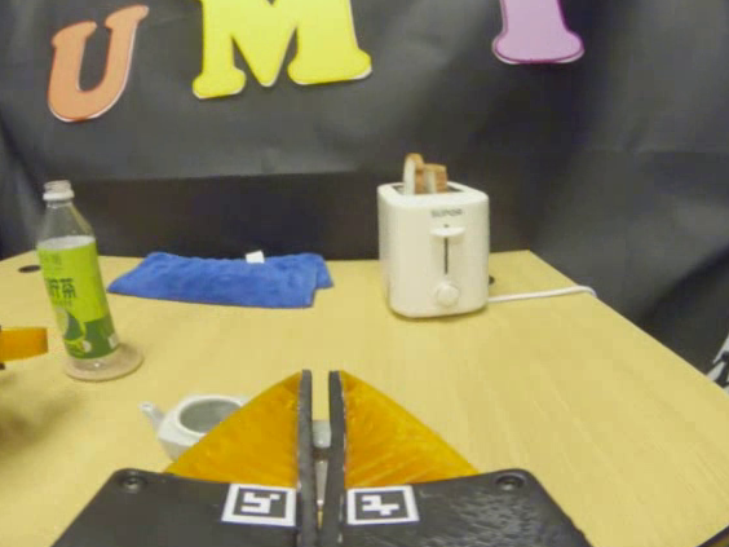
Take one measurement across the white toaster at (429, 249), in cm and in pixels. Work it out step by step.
Real size ≈ 13.5 cm
Opposite edges: (379, 251), (487, 248)
Size in pixels = sqrt((487 - 379)^2 + (251 - 248)^2) = 108 px
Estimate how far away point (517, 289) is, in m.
0.559
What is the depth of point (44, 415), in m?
0.275
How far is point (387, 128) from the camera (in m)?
0.715
